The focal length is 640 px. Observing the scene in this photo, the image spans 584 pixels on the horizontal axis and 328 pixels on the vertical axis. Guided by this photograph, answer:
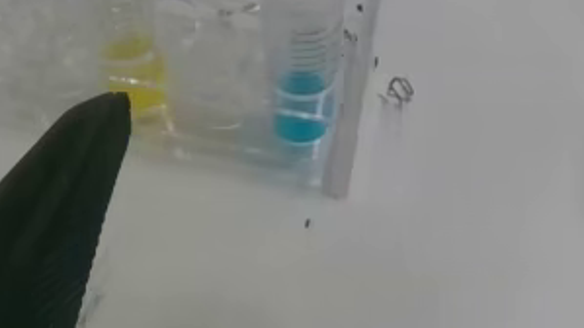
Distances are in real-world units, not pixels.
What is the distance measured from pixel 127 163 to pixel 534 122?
210 mm

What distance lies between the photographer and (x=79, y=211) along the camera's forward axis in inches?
3.84

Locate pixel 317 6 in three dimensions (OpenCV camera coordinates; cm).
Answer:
(0.9, -5.2, 20.9)

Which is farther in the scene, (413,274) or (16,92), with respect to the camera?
(16,92)

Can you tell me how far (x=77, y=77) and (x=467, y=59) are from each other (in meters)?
0.21

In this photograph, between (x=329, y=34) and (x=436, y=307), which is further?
(x=436, y=307)

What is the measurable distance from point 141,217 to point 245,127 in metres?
0.07

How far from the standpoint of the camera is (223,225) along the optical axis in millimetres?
299

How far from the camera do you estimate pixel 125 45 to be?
0.26m

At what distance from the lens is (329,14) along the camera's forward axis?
0.21 metres

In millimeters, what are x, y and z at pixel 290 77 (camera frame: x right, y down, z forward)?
(-1, -33, 243)

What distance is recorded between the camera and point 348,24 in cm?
35.3

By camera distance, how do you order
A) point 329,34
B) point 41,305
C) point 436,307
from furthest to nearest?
point 436,307, point 329,34, point 41,305

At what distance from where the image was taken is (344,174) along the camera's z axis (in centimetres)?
31.3

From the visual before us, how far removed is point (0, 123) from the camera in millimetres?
318

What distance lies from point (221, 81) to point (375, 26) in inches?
4.20

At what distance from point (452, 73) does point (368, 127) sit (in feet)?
0.20

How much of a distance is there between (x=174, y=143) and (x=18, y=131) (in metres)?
0.08

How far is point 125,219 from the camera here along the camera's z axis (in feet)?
0.98

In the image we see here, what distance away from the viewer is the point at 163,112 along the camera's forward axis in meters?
0.31

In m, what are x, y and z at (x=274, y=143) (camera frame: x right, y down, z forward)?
(-0.008, -0.010, 0.316)

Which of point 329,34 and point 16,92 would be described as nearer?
point 329,34

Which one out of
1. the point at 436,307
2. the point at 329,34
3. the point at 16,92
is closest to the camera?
the point at 329,34
